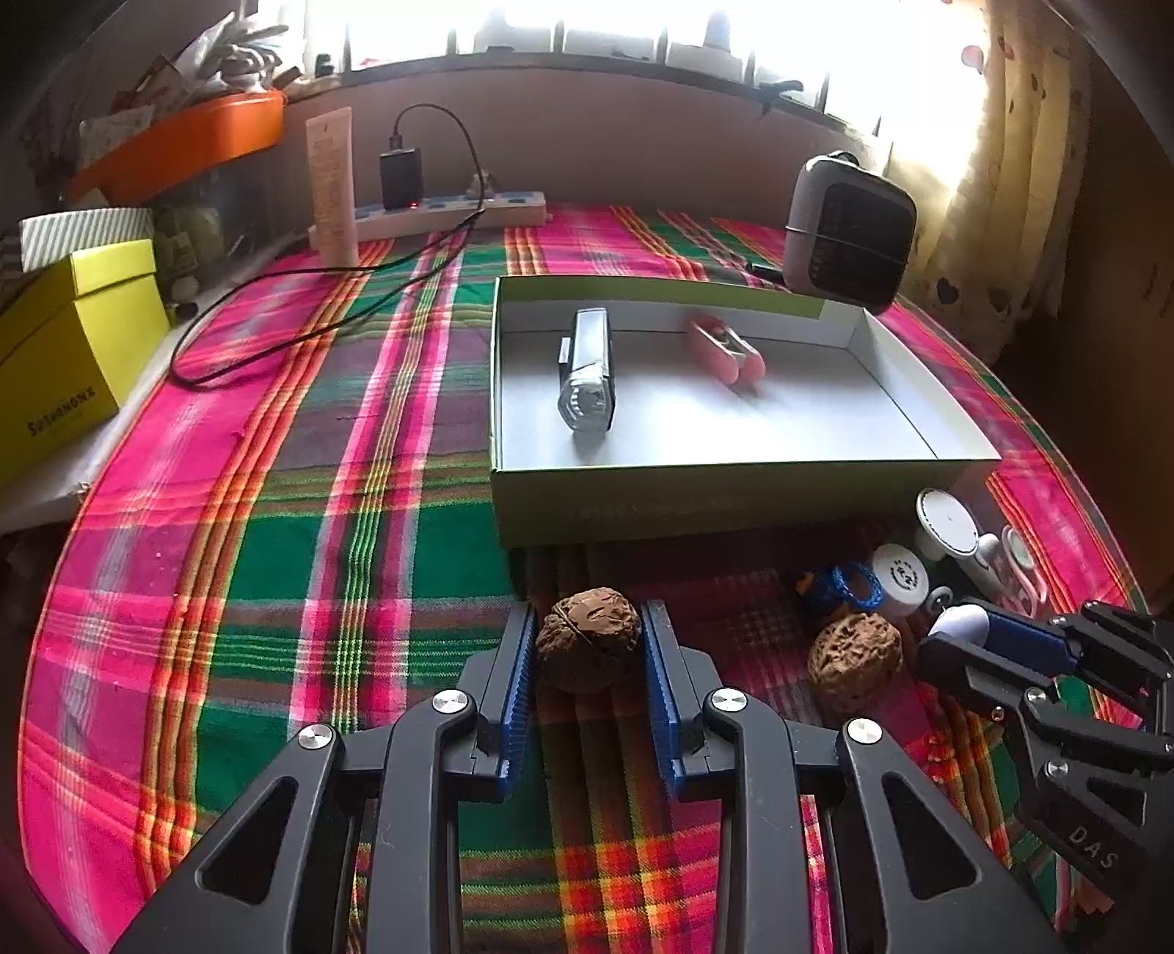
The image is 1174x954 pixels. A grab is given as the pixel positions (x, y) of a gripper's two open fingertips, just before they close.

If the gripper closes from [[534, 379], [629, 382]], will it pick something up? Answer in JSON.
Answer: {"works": true}

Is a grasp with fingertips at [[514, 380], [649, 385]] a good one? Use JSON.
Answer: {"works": true}

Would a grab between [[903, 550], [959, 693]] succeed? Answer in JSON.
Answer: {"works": false, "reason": "slips"}

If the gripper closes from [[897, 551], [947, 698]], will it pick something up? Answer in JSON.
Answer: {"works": false, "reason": "slips"}

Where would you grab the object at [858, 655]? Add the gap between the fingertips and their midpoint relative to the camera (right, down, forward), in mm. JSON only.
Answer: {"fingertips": [[827, 550], [900, 718]], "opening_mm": 68, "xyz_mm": [95, 45, 129]}

